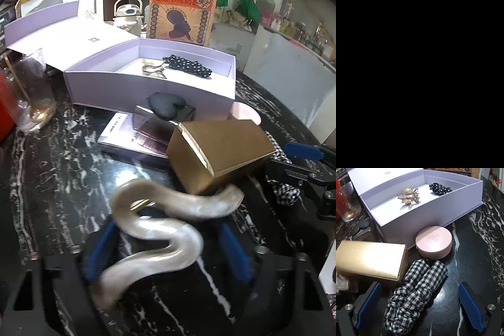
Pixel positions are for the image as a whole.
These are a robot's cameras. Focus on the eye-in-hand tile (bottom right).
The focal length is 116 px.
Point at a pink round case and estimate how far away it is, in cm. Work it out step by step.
Location: (433, 242)
Endpoints: (415, 243), (451, 243)
Size in pixels = 451 - 415 = 36 px
True size ≈ 4.8 cm
Distance from the camera = focal length × true size / size in pixels = 116 × 4.8 / 36 = 15.5 cm
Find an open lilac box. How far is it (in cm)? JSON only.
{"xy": [422, 211], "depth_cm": 15.2}
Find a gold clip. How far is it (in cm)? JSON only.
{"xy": [409, 196], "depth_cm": 25.6}
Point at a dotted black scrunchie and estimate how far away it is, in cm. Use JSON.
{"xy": [440, 189], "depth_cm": 25.3}
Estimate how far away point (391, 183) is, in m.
0.294
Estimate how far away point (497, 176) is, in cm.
133.8
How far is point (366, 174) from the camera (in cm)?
29.8
